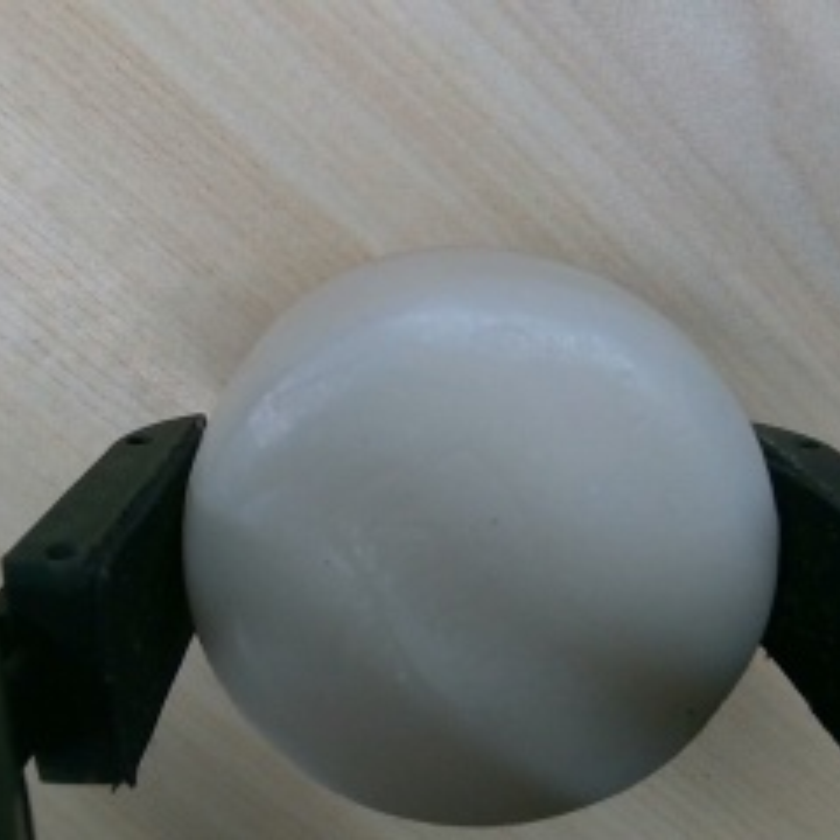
(1) What distance separates the glossy white ball @ (x=477, y=537) from the camera in centimeters? A rough figure will do. Number only.
Solution: 7
(2) How wide is the glossy white ball @ (x=477, y=537) where the fingers would close on it in centimeters? A rough figure will do. Number only.
Solution: 6
